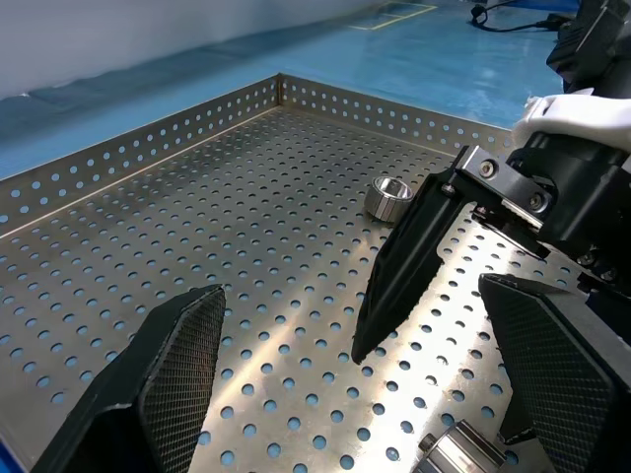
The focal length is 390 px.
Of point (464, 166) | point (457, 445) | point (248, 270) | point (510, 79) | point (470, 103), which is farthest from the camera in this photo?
point (510, 79)

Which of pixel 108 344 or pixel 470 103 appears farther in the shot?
pixel 470 103

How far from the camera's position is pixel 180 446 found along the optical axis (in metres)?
0.072

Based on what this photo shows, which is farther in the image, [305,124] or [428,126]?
[305,124]

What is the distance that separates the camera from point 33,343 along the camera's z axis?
0.698 feet

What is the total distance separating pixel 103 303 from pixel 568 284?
0.304 m

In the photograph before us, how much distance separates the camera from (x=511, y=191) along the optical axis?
126mm

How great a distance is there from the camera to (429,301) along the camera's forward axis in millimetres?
244

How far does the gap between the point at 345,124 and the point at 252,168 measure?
13.7 centimetres

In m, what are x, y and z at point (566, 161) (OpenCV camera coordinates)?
(0.085, -0.028, 0.126)

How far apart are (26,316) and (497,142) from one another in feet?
1.300

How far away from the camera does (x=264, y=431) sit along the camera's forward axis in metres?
0.180

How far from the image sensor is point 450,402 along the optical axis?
192 mm

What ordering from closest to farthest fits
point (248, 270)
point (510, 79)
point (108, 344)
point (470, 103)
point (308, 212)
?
point (108, 344) < point (248, 270) < point (308, 212) < point (470, 103) < point (510, 79)

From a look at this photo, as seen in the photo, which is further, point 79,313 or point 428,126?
point 428,126

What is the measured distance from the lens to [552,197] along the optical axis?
0.126m

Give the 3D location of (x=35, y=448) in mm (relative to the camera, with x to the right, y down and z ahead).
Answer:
(-126, 93, 171)

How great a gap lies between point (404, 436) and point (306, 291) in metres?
0.104

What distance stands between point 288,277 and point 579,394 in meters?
0.202

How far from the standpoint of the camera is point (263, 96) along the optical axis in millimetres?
456

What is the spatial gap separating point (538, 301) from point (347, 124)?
389mm

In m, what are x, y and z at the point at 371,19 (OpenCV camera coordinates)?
(0.138, -0.547, 0.916)

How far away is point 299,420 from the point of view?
185 millimetres
